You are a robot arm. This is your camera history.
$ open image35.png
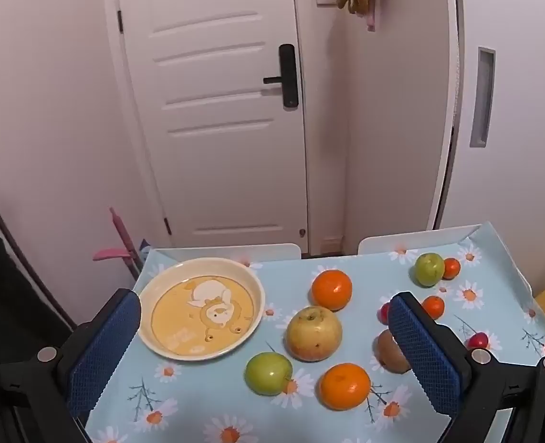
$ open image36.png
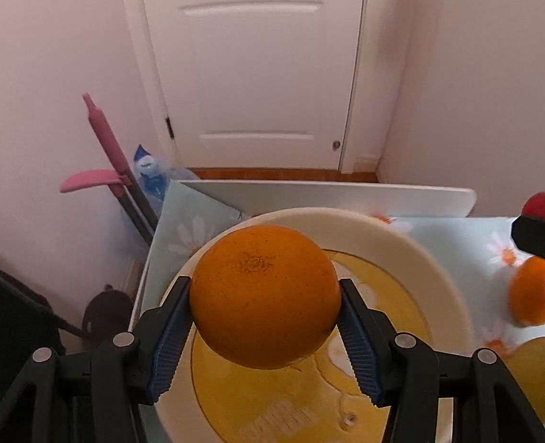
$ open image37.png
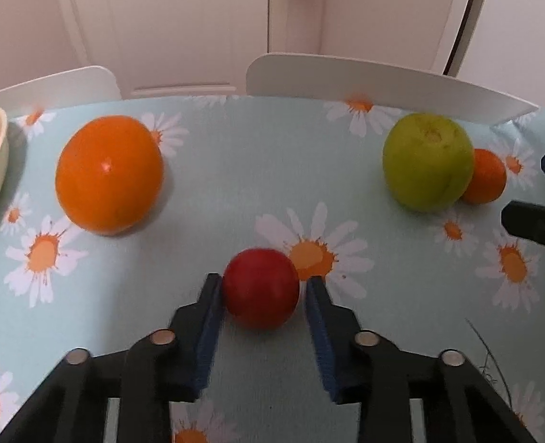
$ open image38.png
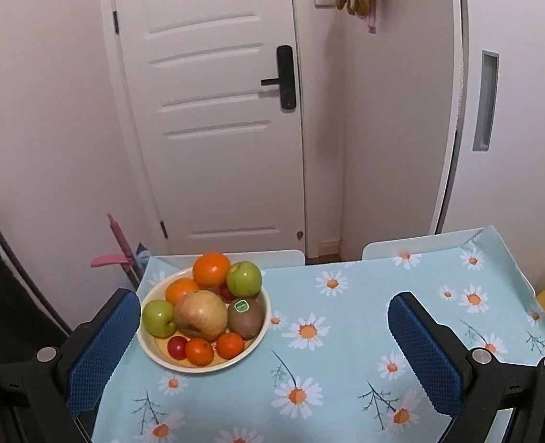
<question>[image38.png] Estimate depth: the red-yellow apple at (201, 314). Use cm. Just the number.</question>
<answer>34.9</answer>
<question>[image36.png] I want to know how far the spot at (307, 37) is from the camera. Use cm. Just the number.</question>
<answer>85.9</answer>
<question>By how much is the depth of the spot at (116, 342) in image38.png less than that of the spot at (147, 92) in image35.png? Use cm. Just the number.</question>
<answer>104.8</answer>
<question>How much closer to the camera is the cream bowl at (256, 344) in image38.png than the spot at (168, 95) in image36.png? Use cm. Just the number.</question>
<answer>69.5</answer>
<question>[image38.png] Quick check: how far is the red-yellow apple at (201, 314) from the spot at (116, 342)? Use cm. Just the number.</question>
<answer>27.8</answer>
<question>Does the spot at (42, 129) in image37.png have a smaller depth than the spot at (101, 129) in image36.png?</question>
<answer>Yes.</answer>
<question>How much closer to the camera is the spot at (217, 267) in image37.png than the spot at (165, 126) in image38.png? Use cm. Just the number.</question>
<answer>106.7</answer>
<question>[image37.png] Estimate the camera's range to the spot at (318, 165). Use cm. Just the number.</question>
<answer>17.0</answer>
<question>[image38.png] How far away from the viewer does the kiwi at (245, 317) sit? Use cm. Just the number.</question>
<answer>37.9</answer>
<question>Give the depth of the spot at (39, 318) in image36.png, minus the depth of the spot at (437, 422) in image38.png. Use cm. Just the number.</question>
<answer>7.1</answer>
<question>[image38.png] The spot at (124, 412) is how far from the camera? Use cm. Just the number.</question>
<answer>28.8</answer>
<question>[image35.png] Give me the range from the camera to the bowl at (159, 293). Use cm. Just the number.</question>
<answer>45.3</answer>
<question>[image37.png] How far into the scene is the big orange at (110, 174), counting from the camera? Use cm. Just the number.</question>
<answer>11.2</answer>
